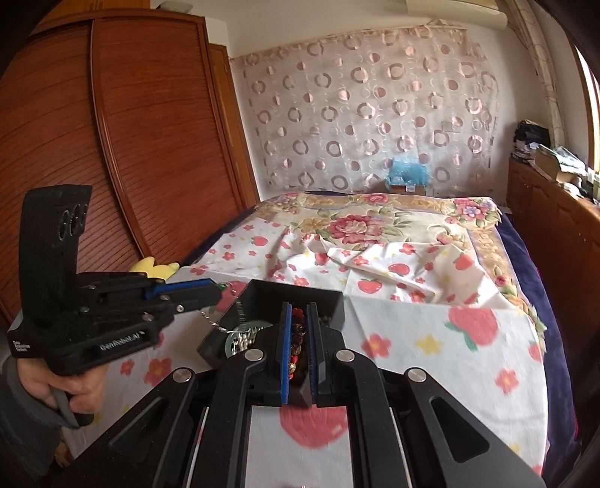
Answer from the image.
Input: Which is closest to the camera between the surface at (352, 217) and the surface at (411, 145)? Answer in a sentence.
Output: When the surface at (352, 217) and the surface at (411, 145) are compared by distance to the camera, the closer is the surface at (352, 217).
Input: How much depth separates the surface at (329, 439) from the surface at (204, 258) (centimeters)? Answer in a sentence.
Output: In this image, the surface at (204, 258) is behind the surface at (329, 439) by roughly 70.6 centimeters.
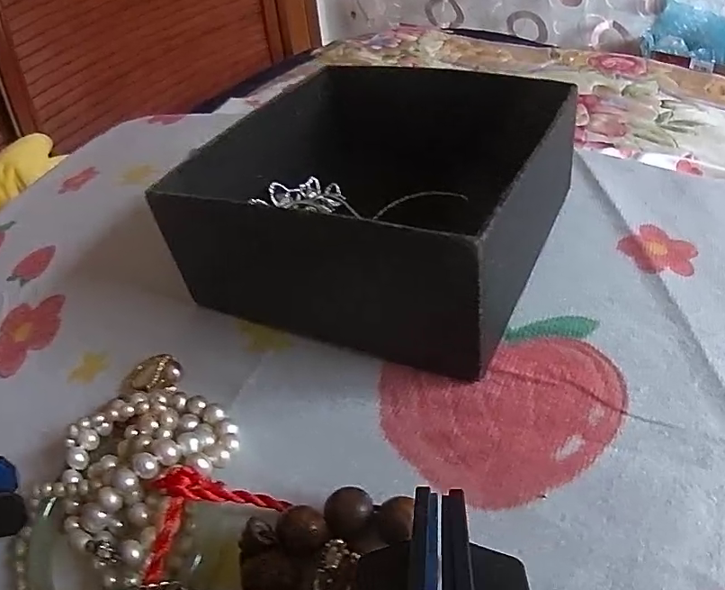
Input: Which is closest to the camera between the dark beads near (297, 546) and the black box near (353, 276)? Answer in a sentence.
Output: When the dark beads near (297, 546) and the black box near (353, 276) are compared by distance to the camera, the closer is the dark beads.
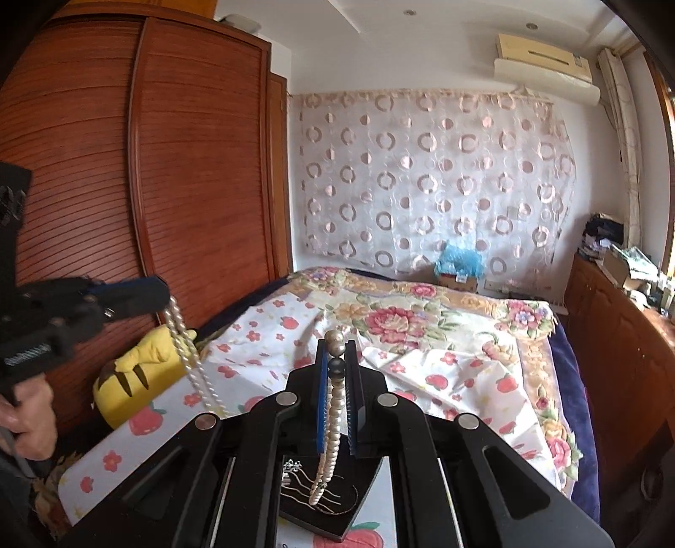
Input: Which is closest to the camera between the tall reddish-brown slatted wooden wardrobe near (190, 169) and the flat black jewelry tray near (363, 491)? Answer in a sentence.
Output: When the tall reddish-brown slatted wooden wardrobe near (190, 169) and the flat black jewelry tray near (363, 491) are compared by distance to the camera, the closer is the flat black jewelry tray.
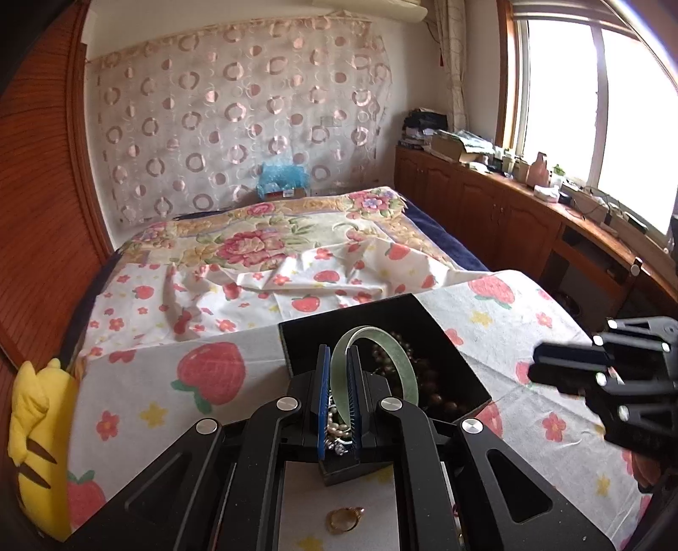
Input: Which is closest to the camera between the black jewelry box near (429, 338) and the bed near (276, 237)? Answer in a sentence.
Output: When the black jewelry box near (429, 338) and the bed near (276, 237) are compared by distance to the camera, the closer is the black jewelry box.
